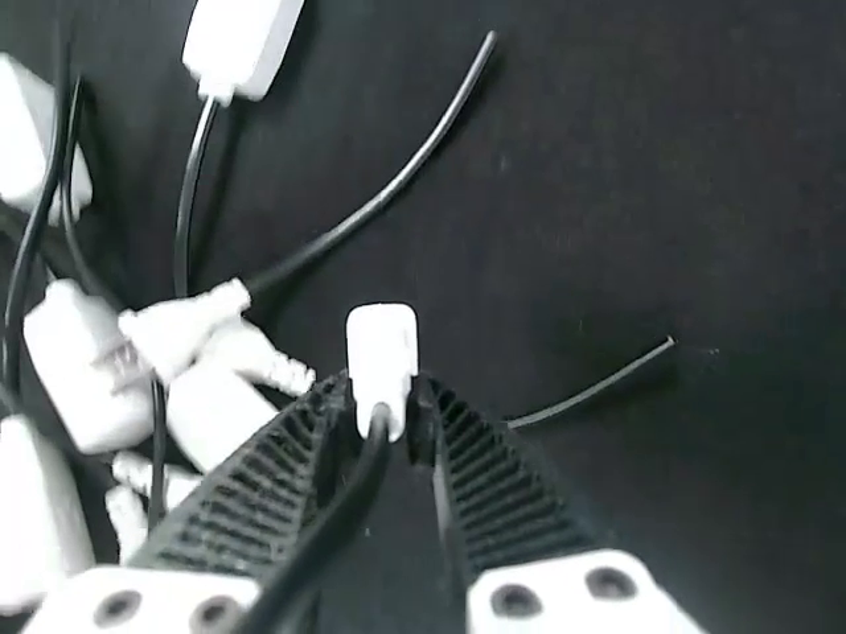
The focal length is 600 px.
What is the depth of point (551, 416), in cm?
20.3
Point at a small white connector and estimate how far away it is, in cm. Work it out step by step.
Position in the image: (382, 348)
Edges: (348, 372), (418, 372)
Span in pixels = 418 - 348 = 70 px
Real span ~ 1.6 cm
Depth = focal length * real span / span in pixels = 600 * 1.6 / 70 = 13.7 cm
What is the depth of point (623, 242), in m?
0.211
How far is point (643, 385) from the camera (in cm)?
20.2
